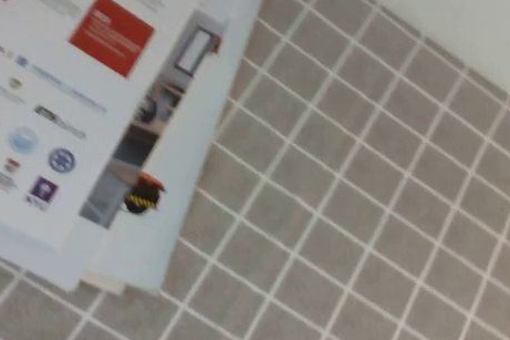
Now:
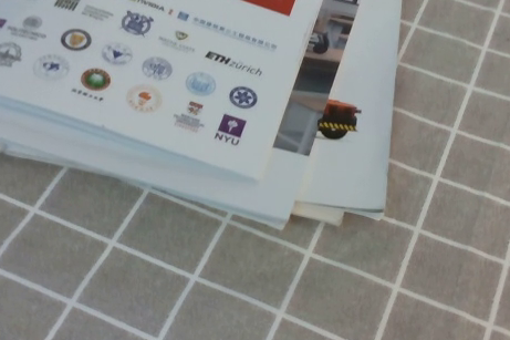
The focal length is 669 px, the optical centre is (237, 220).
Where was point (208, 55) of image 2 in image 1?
[37, 110]
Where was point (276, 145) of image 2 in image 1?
[81, 213]
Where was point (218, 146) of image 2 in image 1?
[26, 210]
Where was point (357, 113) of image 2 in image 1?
[161, 191]
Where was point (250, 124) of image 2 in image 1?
[62, 190]
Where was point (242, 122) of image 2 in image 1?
[55, 187]
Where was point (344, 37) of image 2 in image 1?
[171, 109]
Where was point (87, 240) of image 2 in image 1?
out of view
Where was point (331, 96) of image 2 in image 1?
[143, 169]
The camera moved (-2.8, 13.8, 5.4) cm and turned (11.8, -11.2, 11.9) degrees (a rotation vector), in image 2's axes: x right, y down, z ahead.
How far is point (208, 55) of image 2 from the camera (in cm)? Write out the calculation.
Match in image 1: (37, 110)
Lens distortion: small
Corrected for the turn = (37, 110) rotated by (-11.8, 11.2, -11.9) degrees = (170, 278)
Disparity in y = 278 - 55 = 223 px
Pixels from centre = 278 - 220 = 58 px
Depth = (focal length * move down - pixels from centre * move ahead) / disparity = (669 * 13.8 - 58 * 5.4) / 223 = (9232.2 - 313.2) / 223 = 8919 / 223 = 40.0 cm
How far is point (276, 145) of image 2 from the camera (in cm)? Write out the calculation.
Match in image 1: (81, 213)
Lens distortion: small
Corrected for the turn = (81, 213) rotated by (-11.8, 11.2, -11.9) degrees = (228, 369)
Disparity in y = 369 - 145 = 224 px
Pixels from centre = 369 - 220 = 149 px
Depth = (focal length * move down - pixels from centre * move ahead) / disparity = (669 * 13.8 - 149 * 5.4) / 224 = (9232.2 - 804.6) / 224 = 8427.6 / 224 = 37.6 cm
